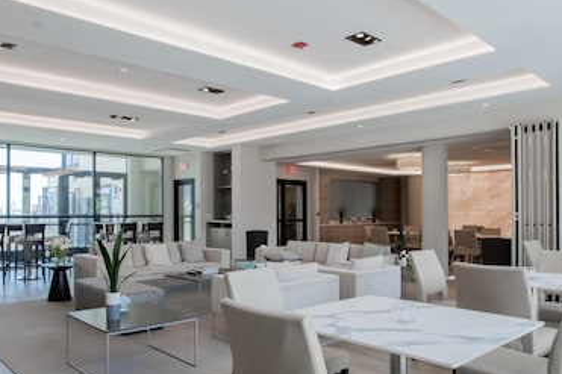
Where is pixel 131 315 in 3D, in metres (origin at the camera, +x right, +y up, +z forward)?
(-1.35, -1.15, 3.91)

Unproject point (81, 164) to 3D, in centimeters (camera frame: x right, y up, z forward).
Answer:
(-496, 56, 1084)

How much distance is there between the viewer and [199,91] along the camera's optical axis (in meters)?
6.70

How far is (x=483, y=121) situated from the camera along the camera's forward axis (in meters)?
7.46

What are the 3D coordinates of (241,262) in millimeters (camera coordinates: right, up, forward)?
(-620, -1154, 6845)

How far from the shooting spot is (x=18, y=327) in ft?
15.7

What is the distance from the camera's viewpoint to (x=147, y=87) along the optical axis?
249 inches

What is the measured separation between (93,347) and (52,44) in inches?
114

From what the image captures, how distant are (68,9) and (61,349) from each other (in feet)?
10.1

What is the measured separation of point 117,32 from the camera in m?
3.93

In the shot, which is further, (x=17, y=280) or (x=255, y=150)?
(x=255, y=150)

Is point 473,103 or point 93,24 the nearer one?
point 93,24

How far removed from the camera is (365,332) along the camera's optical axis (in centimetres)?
206

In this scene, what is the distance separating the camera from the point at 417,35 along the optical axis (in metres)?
4.75

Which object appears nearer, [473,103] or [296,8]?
[296,8]

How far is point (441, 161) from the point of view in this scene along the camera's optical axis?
8.61m

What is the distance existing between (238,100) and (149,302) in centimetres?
381

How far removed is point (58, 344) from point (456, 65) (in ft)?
16.6

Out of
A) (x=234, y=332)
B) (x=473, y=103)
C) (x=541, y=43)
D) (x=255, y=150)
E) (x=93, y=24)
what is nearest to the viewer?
(x=234, y=332)

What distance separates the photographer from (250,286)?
269 cm

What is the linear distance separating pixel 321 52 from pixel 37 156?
783 centimetres

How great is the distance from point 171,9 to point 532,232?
5.85m

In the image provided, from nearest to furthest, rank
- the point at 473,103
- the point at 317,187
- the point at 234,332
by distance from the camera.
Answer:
the point at 234,332 < the point at 473,103 < the point at 317,187
